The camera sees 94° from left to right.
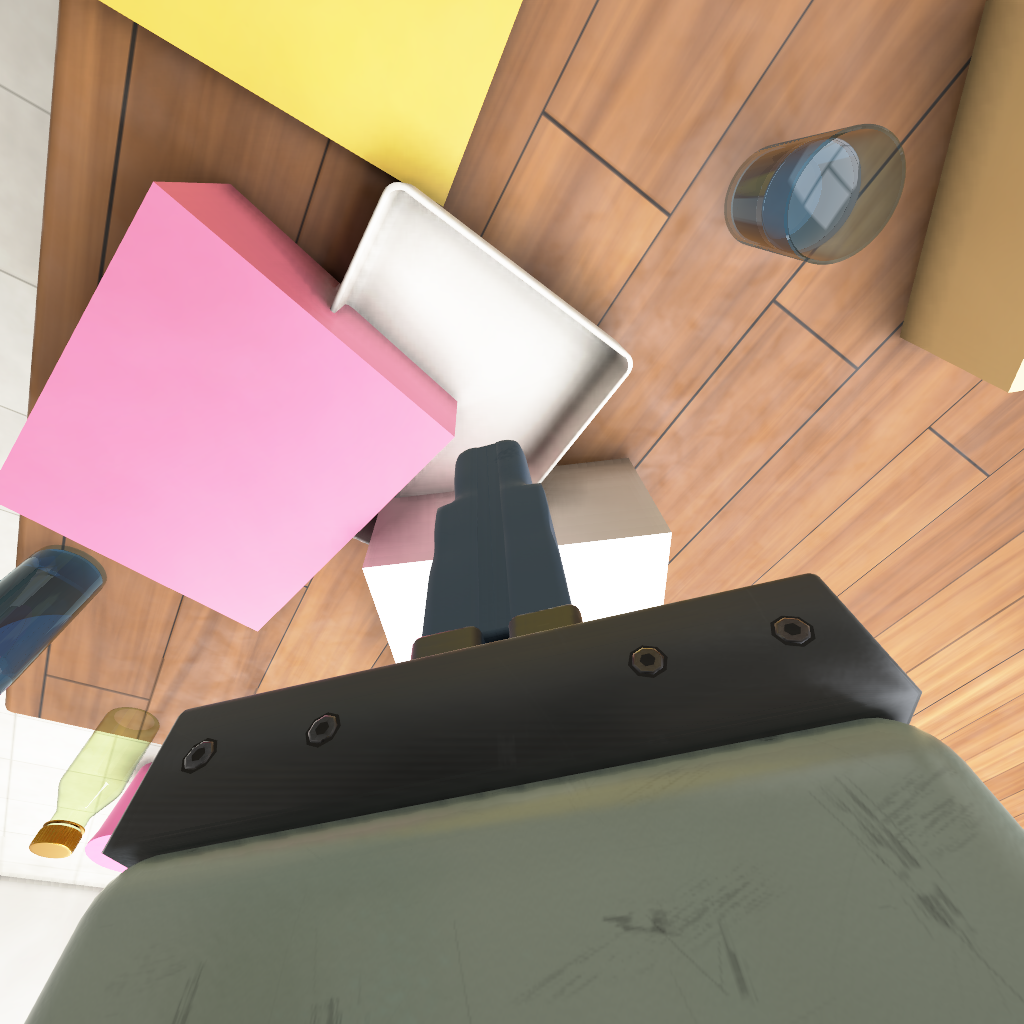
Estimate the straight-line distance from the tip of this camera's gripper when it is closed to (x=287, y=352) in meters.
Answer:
0.238

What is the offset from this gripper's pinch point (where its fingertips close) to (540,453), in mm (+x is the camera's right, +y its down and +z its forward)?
(31, -45, 293)

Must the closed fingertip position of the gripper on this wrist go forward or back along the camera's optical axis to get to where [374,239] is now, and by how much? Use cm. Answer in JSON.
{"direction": "forward", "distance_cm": 18.4}

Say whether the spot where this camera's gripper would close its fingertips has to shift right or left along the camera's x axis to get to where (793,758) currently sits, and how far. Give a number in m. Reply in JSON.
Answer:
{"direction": "right", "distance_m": 0.032}

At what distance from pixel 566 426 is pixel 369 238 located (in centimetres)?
20.7

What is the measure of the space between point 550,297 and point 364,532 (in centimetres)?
26.5

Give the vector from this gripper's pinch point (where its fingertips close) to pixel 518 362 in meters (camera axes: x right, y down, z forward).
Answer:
(0.010, -0.116, 0.250)

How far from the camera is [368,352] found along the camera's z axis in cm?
33.7

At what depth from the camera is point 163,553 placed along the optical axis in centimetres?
39.9

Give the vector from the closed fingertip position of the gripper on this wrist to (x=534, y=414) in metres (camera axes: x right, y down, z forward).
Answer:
(0.025, -0.078, 0.277)

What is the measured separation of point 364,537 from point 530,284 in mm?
263

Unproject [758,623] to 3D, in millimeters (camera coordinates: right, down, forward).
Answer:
(31, 14, 60)

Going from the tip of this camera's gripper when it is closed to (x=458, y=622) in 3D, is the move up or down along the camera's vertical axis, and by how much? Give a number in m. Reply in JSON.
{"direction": "down", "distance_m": 0.029}

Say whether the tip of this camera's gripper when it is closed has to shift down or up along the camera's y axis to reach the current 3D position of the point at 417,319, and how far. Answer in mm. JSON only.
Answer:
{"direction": "up", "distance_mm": 143}

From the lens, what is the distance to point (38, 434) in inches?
13.24

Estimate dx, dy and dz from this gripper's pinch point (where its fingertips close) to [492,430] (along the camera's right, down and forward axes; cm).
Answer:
(-1.3, -6.5, 28.3)

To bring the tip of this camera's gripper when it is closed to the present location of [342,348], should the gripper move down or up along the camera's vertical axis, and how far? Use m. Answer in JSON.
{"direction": "up", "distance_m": 0.099}

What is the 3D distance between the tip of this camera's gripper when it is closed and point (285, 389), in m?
0.245

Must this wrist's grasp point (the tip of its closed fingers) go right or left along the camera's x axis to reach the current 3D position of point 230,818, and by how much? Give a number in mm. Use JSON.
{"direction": "left", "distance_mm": 29}

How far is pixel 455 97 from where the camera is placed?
310 mm
